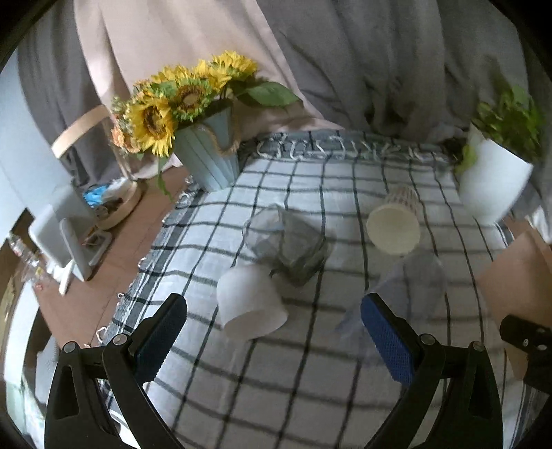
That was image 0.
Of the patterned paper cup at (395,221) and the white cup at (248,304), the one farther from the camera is the patterned paper cup.
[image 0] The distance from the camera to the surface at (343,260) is 26.6 cm.
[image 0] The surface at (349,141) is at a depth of 40.2 cm.
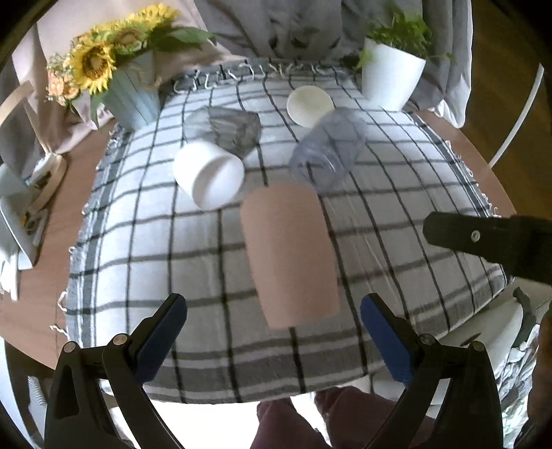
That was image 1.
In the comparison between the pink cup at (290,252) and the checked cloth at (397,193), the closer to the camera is the pink cup.
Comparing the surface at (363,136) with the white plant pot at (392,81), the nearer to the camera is the surface at (363,136).
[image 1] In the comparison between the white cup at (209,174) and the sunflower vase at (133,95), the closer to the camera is the white cup.
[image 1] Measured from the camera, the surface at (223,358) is 16.6 cm away.
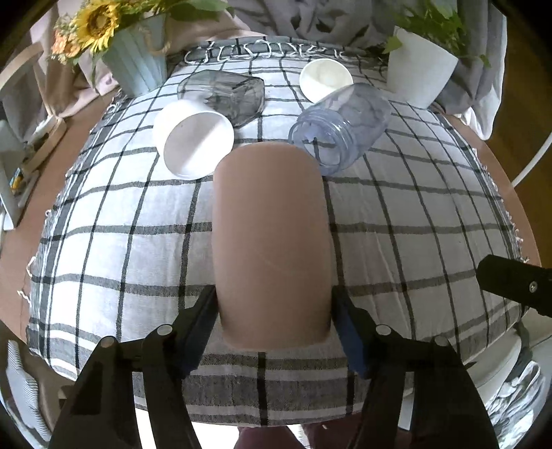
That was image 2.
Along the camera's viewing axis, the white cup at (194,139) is 16.5 cm out.
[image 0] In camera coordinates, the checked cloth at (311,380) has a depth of 17.8 cm.
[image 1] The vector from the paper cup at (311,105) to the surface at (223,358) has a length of 34.9 cm.
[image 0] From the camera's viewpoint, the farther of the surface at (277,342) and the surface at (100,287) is the surface at (100,287).
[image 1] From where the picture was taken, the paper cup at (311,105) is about 28.1 cm away.
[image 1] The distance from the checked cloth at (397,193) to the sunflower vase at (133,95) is 48.0 cm.
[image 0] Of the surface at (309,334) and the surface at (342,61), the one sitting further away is the surface at (342,61).
